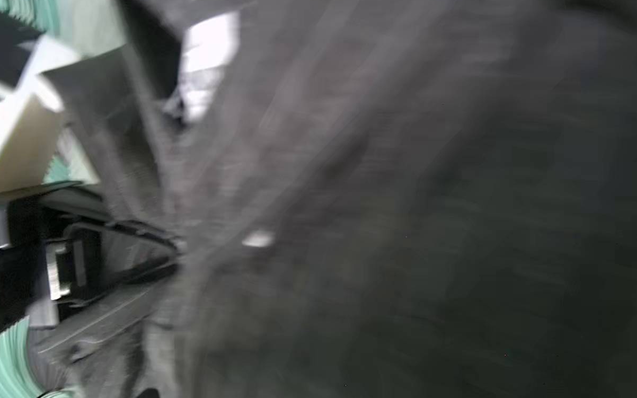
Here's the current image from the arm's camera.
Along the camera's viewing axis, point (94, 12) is 39 cm out.
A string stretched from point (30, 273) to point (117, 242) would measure 4 cm.
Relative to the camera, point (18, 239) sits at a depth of 15 cm.
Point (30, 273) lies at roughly 17 cm from the camera.
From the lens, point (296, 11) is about 7 cm away.
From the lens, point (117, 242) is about 19 cm away.
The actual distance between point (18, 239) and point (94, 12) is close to 34 cm.
